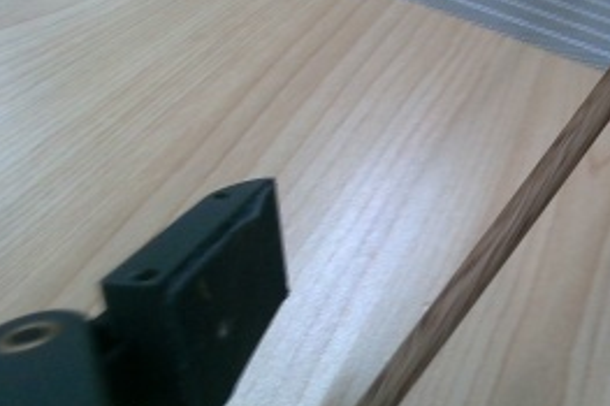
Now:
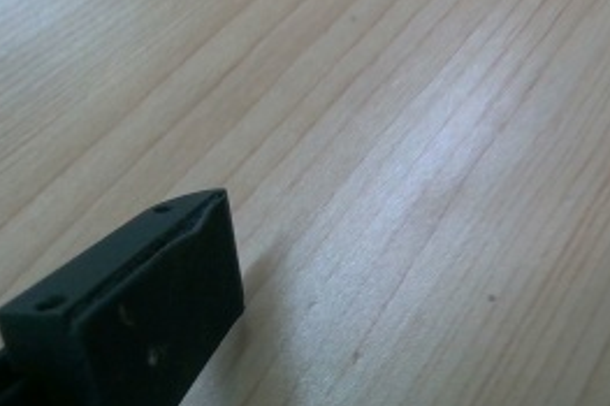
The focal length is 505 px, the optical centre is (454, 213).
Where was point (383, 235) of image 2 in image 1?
[291, 351]
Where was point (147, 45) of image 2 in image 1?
[83, 223]
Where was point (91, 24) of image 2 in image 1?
[32, 211]
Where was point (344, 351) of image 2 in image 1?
out of view
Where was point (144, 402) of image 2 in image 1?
on the gripper
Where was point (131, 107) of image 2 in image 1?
[72, 277]
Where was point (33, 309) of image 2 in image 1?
on the gripper
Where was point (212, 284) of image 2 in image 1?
on the gripper
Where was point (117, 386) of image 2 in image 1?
on the gripper
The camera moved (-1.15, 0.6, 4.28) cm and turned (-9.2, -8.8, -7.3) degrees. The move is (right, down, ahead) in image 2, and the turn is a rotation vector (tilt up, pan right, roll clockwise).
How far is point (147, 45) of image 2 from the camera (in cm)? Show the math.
Same point in image 1: (83, 223)
Lens distortion: small
With the camera's turn undone = (83, 223) rotated by (9.2, 8.8, 7.3) degrees = (193, 105)
Shift in y = 105 − 45 = 60 px
Pixels from centre = 105 − 213 = -108 px
Depth = (focal length × move down − pixels from centre × move ahead) ÷ shift = (505 × 0.6 − (-108) × 4.28) ÷ 60 = (303 − (-462.24)) ÷ 60 = 765.24 ÷ 60 = 12.8 cm
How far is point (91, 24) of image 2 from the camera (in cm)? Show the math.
Same point in image 1: (32, 211)
Lens distortion: small
With the camera's turn undone = (32, 211) rotated by (9.2, 8.8, 7.3) degrees = (151, 89)
Shift in y = 89 − 24 = 65 px
Pixels from centre = 89 − 213 = -124 px
Depth = (focal length × move down − pixels from centre × move ahead) ÷ shift = (505 × 0.6 − (-124) × 4.28) ÷ 65 = (303 − (-530.72)) ÷ 65 = 833.72 ÷ 65 = 12.8 cm
